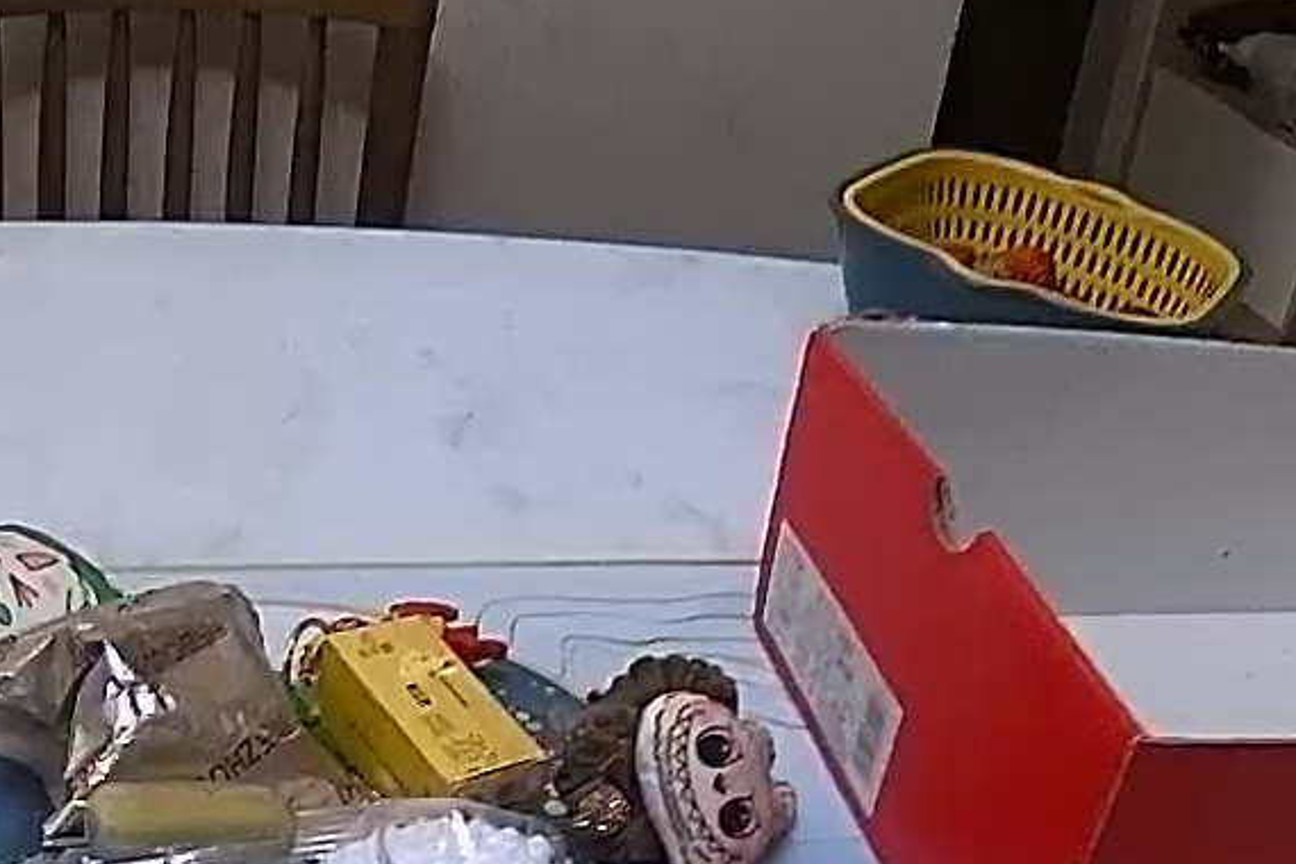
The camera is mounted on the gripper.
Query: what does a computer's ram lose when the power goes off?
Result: the data stored in it
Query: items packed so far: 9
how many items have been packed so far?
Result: 9 items have been packed so far.
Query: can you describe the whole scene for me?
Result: it's an indoor scene looking across a pale table, with a slatted wooden chair behind it. a big open box stands on the right with a basket behind it, and a jumble of packages and a toothy plush toy sits along the front.
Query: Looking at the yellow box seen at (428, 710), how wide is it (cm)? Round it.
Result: 4 centimetres.
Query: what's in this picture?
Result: a light-coloured table with an open box, a basket, a plush toy and a pile of packaged odds and ends on it.
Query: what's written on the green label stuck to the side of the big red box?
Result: the label is whitish, not green
